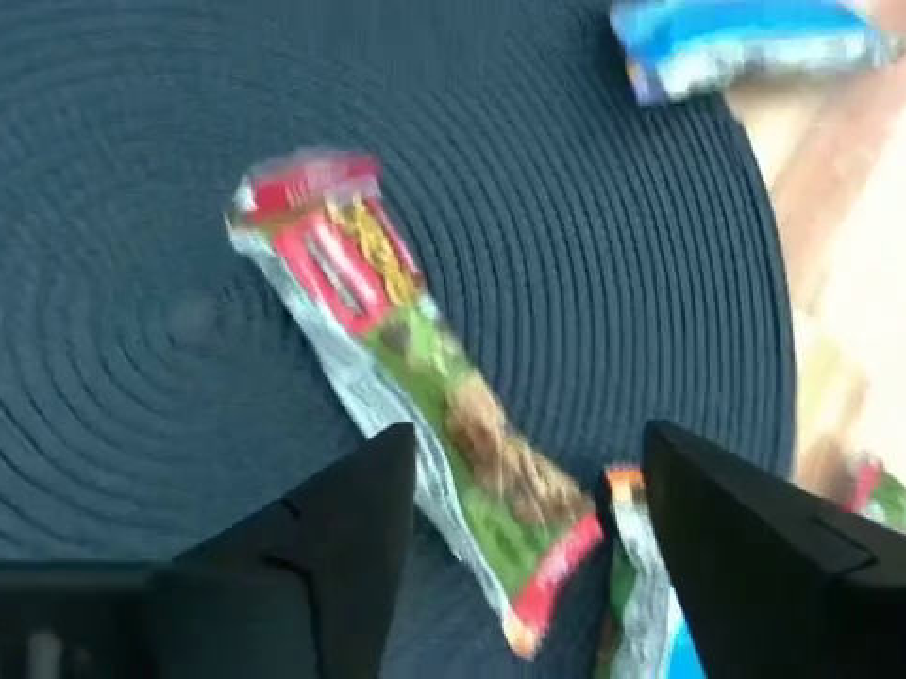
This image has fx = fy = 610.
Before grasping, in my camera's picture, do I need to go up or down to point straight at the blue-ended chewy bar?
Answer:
up
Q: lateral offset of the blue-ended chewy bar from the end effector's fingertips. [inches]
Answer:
right by 2.2 inches
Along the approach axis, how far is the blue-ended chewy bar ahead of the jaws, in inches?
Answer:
4.5 inches
